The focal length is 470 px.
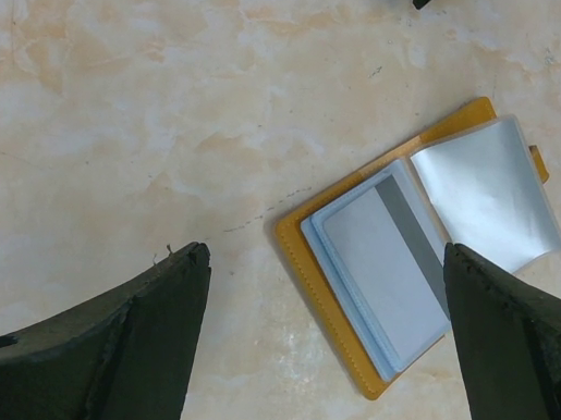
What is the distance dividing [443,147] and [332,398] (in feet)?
0.465

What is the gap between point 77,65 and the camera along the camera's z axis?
0.206 meters

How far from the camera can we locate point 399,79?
259 mm

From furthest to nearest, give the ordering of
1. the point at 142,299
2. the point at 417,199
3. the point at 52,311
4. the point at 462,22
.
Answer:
the point at 462,22, the point at 417,199, the point at 52,311, the point at 142,299

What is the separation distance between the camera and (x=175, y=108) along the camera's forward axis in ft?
0.715

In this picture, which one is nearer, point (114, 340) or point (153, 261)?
point (114, 340)

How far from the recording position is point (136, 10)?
8.44 inches

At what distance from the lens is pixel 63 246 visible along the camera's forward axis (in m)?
0.200

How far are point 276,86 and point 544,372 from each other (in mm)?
187

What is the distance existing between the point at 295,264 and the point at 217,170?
0.190 feet

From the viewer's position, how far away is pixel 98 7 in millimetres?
209

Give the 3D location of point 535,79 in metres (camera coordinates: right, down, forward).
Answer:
(0.169, -0.087, 0.295)

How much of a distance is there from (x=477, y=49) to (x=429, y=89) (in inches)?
1.91

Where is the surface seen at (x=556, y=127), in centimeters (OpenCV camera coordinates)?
(18.6, -5.5, 29.8)

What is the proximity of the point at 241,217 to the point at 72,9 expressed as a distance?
115 mm

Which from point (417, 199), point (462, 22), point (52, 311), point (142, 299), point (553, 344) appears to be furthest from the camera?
point (462, 22)

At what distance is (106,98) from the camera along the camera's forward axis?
0.209 meters

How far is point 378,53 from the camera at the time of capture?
255 millimetres

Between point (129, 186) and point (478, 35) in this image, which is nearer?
point (129, 186)

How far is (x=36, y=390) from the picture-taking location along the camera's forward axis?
6.5 cm

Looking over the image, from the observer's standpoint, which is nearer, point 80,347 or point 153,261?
point 80,347

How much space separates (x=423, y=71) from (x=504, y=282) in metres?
0.190

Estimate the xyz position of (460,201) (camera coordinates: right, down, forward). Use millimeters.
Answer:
(100, -5, 253)
